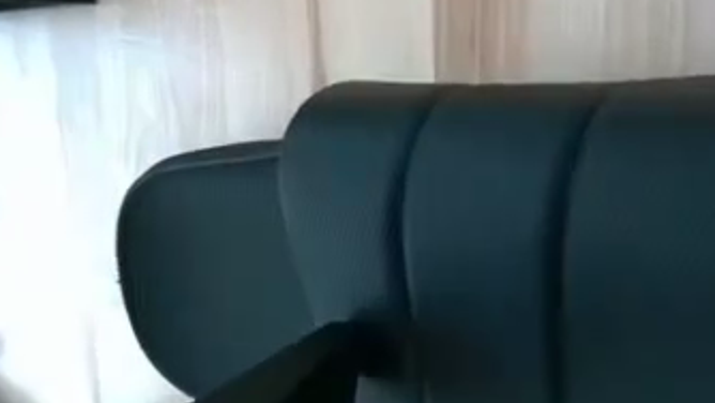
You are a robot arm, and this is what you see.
Q1. How far into the scene is the ribbed strap at pixel (598, 322), counting from the camera (mm)? Leave out the unit.
A1. 89

Q2. Give me the depth of point (651, 206). (in mm) Leave out the unit.
A2. 83

Q3. For this image, determine the depth of point (557, 189). (in mm) Leave out the unit.
A3. 90

Q4. Is it more than 50 millimetres from the camera to point (435, 174)?
A4. yes

Q5. Report the depth value at point (457, 339). (in mm) Leave out the unit.
A5. 105

Q6. I'm wondering how far the ribbed strap at pixel (598, 322) is from point (557, 189). (in mm) Leave out the unit.
A6. 19

